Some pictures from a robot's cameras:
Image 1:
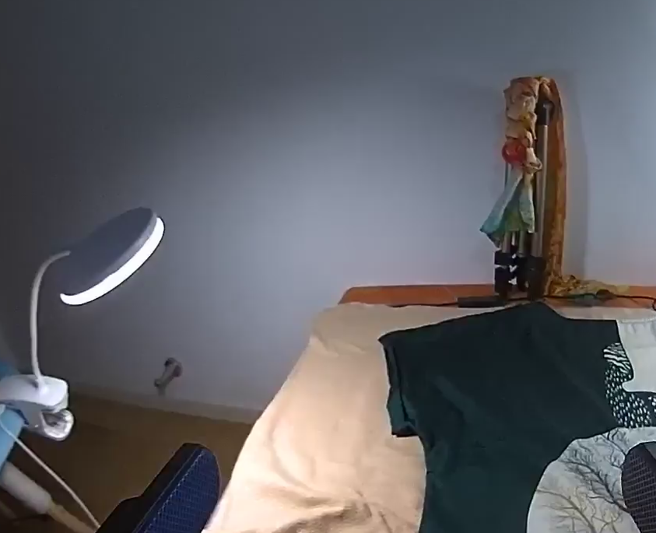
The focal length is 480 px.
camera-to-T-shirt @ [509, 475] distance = 369 millimetres
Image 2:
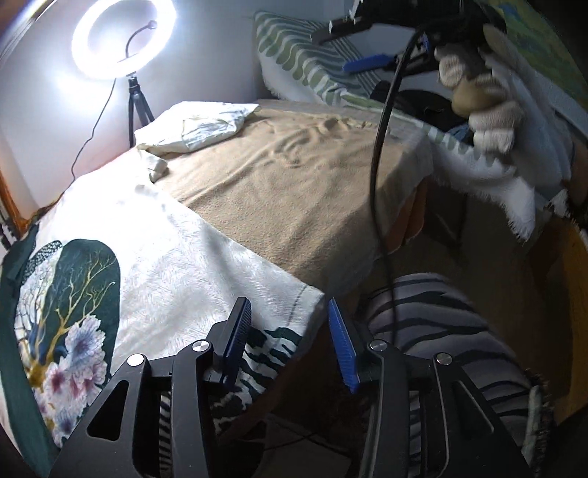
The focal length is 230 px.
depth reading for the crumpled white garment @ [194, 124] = 358 millimetres
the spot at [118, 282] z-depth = 148 millimetres
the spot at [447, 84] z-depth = 116 millimetres
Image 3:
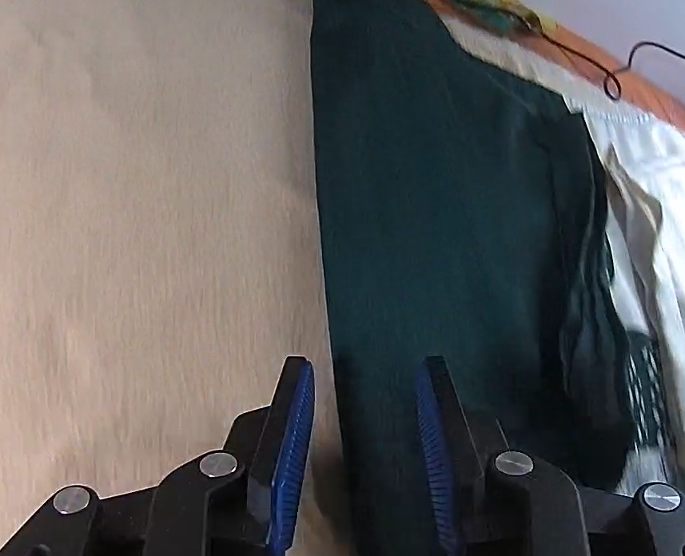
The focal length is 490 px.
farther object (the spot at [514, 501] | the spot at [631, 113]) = the spot at [631, 113]
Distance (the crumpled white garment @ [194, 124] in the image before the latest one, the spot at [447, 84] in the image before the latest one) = 405 millimetres
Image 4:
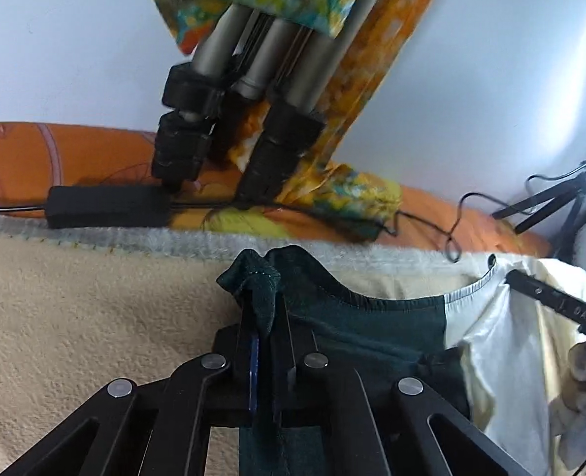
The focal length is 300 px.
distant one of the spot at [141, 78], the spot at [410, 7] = the spot at [141, 78]
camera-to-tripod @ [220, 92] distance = 120 millimetres
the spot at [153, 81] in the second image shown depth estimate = 431 millimetres
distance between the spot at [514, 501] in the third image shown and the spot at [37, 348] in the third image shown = 125 millimetres
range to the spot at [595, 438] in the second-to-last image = 156 millimetres
